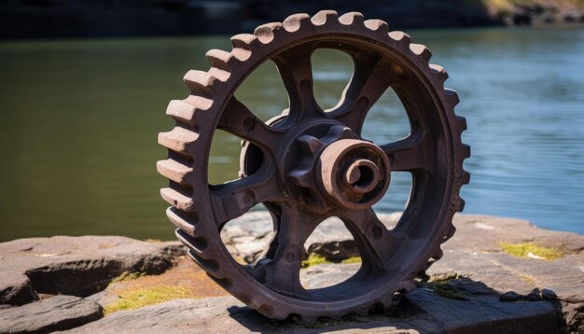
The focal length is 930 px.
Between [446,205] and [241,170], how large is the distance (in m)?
0.96

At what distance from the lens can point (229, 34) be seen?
116ft

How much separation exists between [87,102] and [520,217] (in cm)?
864

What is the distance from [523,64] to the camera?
21.2 metres

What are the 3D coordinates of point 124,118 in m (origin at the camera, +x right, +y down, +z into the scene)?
(-2.30, -0.66, 12.70)

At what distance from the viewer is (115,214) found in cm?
768

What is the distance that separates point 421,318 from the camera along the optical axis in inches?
161

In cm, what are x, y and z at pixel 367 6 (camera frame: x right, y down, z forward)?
(332, -710, 4091)

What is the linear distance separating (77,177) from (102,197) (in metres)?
0.93

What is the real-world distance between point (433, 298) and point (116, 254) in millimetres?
1808

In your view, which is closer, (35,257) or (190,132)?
(190,132)

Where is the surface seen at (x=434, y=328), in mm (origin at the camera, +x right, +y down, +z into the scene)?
(610, 694, 3971)

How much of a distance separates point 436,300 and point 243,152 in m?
1.13

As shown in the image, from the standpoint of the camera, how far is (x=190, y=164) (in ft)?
12.2

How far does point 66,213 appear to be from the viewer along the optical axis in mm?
7754

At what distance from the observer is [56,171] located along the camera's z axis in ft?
30.7

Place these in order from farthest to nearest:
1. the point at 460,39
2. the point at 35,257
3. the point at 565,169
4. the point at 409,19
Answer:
the point at 409,19 > the point at 460,39 > the point at 565,169 > the point at 35,257

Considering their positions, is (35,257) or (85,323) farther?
(35,257)

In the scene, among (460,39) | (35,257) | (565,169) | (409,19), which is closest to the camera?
(35,257)

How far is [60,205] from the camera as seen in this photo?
7.98 m

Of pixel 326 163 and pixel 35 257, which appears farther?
pixel 35 257

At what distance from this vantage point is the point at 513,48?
27.5 m

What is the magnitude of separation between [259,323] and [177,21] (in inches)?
1295
